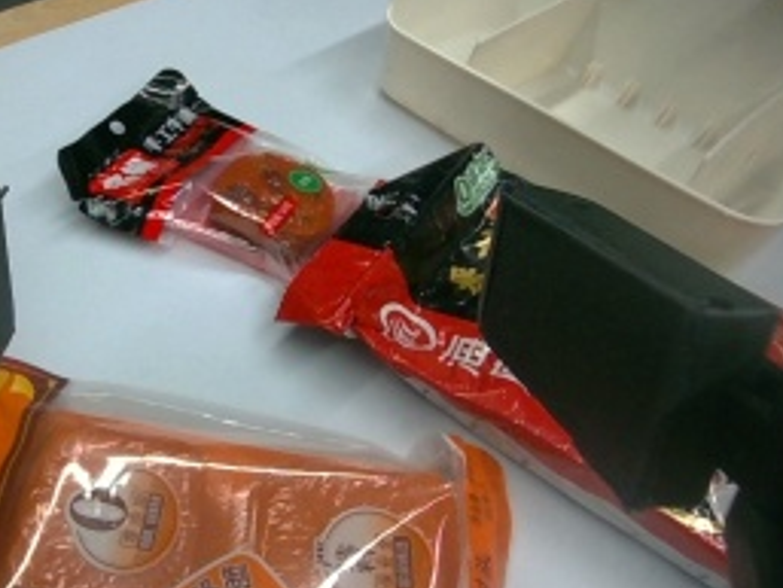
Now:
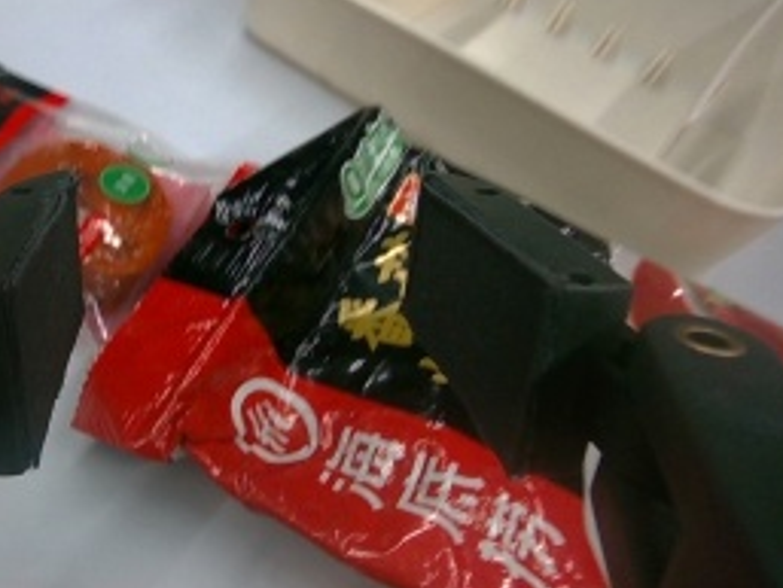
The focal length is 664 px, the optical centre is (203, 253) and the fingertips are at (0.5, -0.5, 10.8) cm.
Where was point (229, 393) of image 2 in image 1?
[378, 307]
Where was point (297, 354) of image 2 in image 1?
[420, 295]
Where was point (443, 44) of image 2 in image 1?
[536, 105]
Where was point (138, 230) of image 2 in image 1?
[314, 210]
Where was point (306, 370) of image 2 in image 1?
[427, 304]
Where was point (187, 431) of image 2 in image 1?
[357, 317]
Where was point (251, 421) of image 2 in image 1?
[392, 326]
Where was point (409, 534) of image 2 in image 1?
[496, 388]
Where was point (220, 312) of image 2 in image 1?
[373, 258]
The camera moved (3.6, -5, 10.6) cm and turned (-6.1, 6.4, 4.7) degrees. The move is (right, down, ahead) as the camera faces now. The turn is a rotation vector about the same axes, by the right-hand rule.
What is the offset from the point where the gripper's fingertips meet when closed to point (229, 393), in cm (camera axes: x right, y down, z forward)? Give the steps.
Same point in image 1: (378, 307)
Lens distortion: small
With the camera's turn undone = (378, 307) rotated by (6.1, -6.4, -4.7) degrees = (301, 225)
Disparity in y = 225 - 393 = -168 px
Pixels from centre = 225 - 253 = -28 px
Depth = (focal length * move down - pixels from centre * move ahead) / disparity = (664 * (-5) - (-28) * 10.6) / (-168) = (-3320 - (-296.8)) / (-168) = -3023.2 / (-168) = 18.0 cm
Right of the camera = (x - centre x) * depth / focal length = (229 - 203) * 18.0 / 664 = 0.7 cm
Down from the camera = (y - centre y) * depth / focal length = (393 - 253) * 18.0 / 664 = 3.8 cm
Offset = (right, down, depth) - fingertips = (0.7, 3.8, 18.0) - (0.5, -0.5, 10.8) = (0.2, 4.3, 7.2) cm
Between the fingers? no
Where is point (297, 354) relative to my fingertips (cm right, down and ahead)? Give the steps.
Same point in image 1: (420, 295)
Lens distortion: small
With the camera's turn undone = (420, 295) rotated by (6.1, -6.4, -4.7) degrees = (340, 210)
Disparity in y = 210 - 354 = -144 px
Pixels from centre = 210 - 253 = -43 px
Depth = (focal length * move down - pixels from centre * move ahead) / disparity = (664 * (-5) - (-43) * 10.6) / (-144) = (-3320 - (-455.8)) / (-144) = -2864.2 / (-144) = 19.9 cm
Right of the camera = (x - centre x) * depth / focal length = (297 - 203) * 19.9 / 664 = 2.8 cm
Down from the camera = (y - centre y) * depth / focal length = (354 - 253) * 19.9 / 664 = 3.0 cm
Offset = (right, down, depth) - fingertips = (2.8, 3.0, 19.9) - (0.5, -0.5, 10.8) = (2.3, 3.5, 9.1) cm
Between the fingers? no
